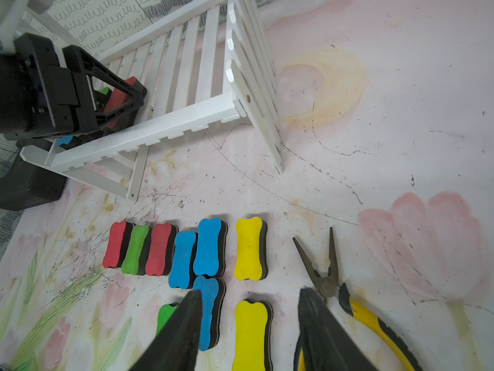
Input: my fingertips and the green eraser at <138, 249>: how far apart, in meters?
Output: The gap is 0.29 meters.
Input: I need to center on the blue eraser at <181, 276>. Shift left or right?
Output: Left, that's it.
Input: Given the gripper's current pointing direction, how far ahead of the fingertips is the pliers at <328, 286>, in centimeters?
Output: Around 9 centimeters forward.
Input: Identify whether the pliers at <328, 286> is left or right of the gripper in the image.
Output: Easy: right.
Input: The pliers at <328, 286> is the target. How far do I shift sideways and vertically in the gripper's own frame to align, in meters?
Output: Move 0.08 meters right and 0.10 meters down.
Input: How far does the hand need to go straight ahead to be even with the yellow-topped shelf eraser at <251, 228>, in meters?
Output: About 0.15 meters.
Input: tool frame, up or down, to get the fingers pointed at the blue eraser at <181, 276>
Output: Move down.
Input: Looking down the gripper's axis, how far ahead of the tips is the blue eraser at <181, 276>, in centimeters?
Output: 13 centimeters from the fingertips.
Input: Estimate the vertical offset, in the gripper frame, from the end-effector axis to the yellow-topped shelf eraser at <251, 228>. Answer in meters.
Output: The gripper should go 0.08 meters down.
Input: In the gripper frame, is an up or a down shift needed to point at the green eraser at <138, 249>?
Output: Shift down.
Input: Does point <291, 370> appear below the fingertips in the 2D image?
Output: Yes.
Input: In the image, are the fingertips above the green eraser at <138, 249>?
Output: No.
